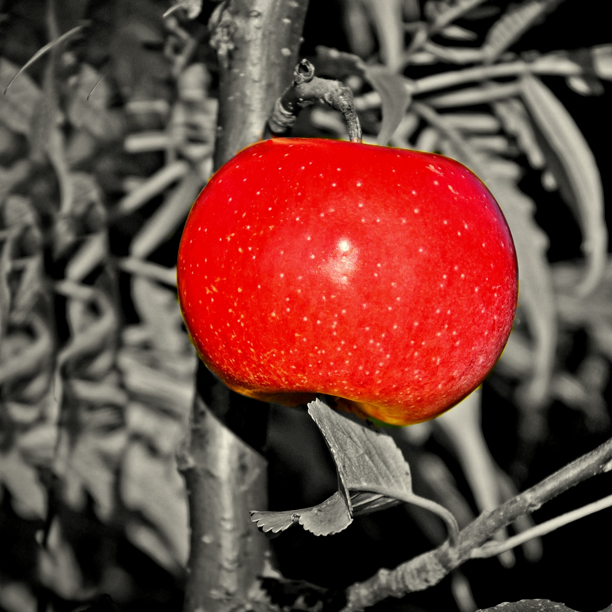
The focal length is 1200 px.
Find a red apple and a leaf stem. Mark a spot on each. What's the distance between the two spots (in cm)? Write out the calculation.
Red apple: at (348, 276), depth ≈ 25.8 cm
Leaf stem: at (553, 523), depth ≈ 26.9 cm
Difference across the image ≈ 7.1 cm
Depth difference = 26.9 − 25.8 = 1.1 cm
Distance = √(difference across the image² + depth difference²) = √(7.1² + 1.1²) = 7.2 cm
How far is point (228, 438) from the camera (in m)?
0.300
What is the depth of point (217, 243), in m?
0.266
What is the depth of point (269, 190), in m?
0.264
